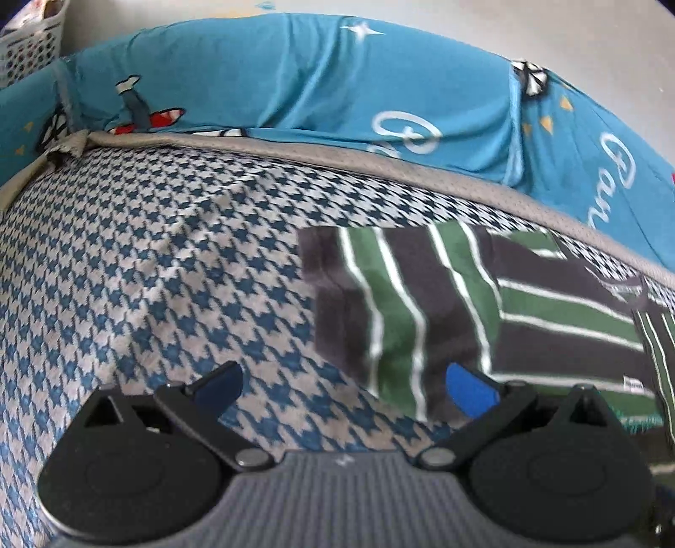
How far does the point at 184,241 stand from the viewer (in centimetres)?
23.0

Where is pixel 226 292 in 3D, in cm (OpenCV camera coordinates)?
(-8.3, 0.2, 20.8)

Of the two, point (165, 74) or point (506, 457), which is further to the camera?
point (165, 74)

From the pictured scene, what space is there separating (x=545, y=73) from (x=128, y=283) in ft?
1.624

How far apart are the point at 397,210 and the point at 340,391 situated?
0.594ft

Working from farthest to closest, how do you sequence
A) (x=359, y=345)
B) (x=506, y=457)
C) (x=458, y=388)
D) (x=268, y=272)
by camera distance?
(x=268, y=272), (x=359, y=345), (x=458, y=388), (x=506, y=457)

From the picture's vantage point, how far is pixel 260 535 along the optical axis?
0.039m

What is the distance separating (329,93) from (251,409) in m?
0.328

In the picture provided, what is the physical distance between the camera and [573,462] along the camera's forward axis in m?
0.048

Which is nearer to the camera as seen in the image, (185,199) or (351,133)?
(185,199)

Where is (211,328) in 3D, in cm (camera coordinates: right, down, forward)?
(-8.6, 2.5, 19.0)

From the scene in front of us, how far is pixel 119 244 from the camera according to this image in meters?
0.220

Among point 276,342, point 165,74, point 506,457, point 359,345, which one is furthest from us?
point 165,74

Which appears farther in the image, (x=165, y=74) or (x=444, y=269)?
(x=165, y=74)

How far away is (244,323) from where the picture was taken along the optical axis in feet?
0.643

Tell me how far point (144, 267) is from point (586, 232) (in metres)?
0.480

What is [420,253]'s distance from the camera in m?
0.244

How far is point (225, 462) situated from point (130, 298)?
7.33 inches

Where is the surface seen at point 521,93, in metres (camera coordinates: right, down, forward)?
(0.201, -0.224, 0.265)

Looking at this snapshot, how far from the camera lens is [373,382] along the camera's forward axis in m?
0.171

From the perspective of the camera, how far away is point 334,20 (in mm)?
265

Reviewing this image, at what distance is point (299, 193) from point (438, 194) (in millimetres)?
151

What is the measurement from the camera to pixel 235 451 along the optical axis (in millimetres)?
62
